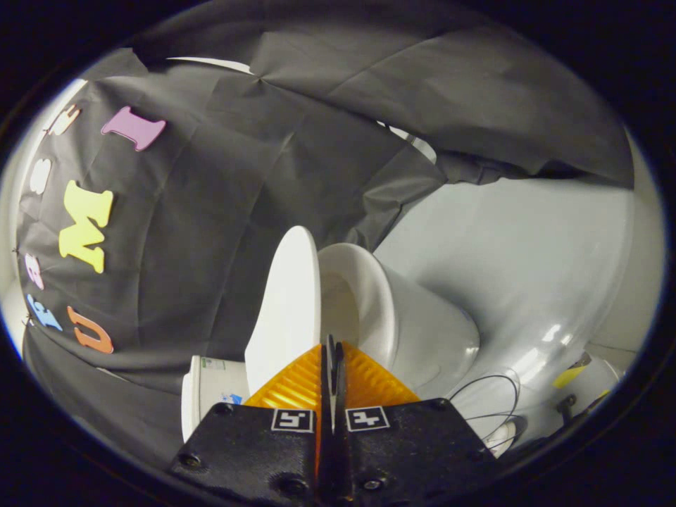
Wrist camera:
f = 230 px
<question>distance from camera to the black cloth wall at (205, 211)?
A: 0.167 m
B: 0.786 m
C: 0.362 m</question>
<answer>B: 0.786 m</answer>
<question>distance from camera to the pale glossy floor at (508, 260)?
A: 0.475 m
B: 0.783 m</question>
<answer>A: 0.475 m</answer>
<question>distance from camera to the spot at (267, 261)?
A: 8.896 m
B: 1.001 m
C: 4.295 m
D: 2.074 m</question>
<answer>B: 1.001 m</answer>
